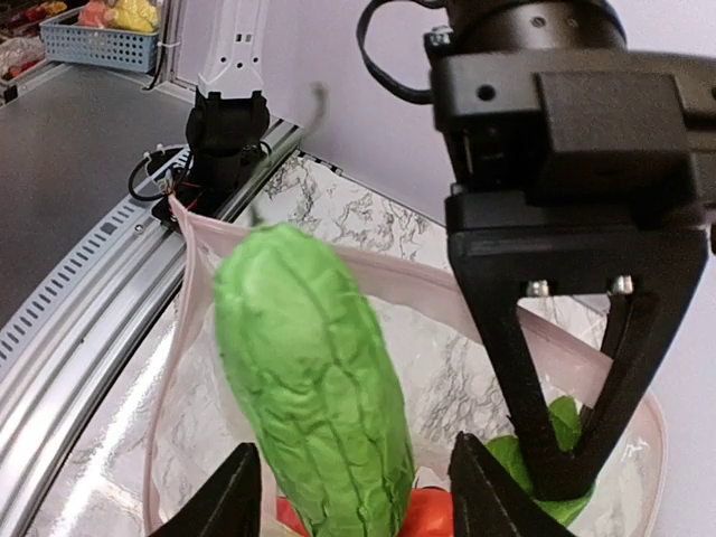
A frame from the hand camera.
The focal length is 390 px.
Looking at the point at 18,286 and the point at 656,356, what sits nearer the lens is the point at 656,356.
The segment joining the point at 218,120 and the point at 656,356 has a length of 41 centimeters.
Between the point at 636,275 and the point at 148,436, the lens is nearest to the point at 636,275.
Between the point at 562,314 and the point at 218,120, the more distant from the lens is the point at 562,314.
